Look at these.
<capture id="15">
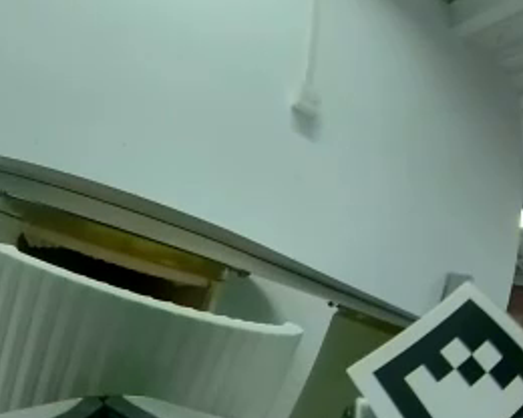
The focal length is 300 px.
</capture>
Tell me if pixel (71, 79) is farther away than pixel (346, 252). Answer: No.
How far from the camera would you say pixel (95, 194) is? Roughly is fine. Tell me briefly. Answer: 20 cm or so.
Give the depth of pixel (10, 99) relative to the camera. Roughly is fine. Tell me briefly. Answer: I'd say 64 cm.
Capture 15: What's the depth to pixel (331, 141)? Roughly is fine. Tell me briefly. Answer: It's about 116 cm away.
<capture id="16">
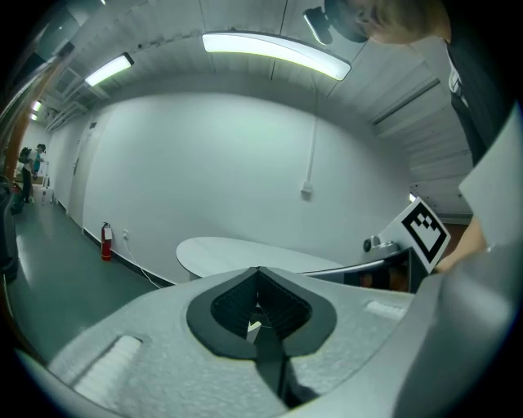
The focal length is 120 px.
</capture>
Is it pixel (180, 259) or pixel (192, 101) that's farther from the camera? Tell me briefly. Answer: Probably pixel (192, 101).
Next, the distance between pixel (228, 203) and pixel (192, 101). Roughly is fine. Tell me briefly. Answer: The distance is about 124 cm.
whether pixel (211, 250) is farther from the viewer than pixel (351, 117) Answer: No.
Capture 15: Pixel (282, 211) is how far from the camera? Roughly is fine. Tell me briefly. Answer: The camera is 104 cm from pixel (282, 211).
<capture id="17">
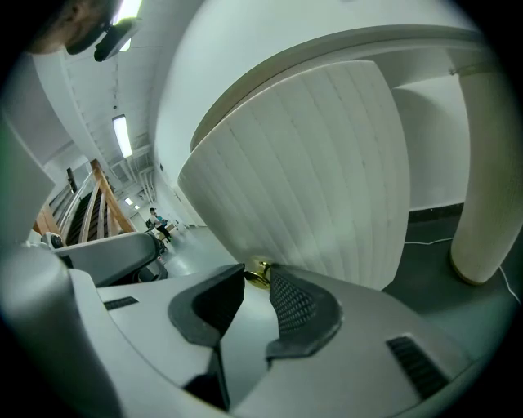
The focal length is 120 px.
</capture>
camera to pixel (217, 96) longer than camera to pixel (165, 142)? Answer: No.
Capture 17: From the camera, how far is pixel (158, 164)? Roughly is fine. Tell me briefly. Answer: Roughly 250 cm.
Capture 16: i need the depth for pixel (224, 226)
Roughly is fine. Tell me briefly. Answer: Around 103 cm.
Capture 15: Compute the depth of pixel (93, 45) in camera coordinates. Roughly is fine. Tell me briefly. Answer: Its depth is about 77 cm.
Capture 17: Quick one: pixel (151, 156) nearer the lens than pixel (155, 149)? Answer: No.
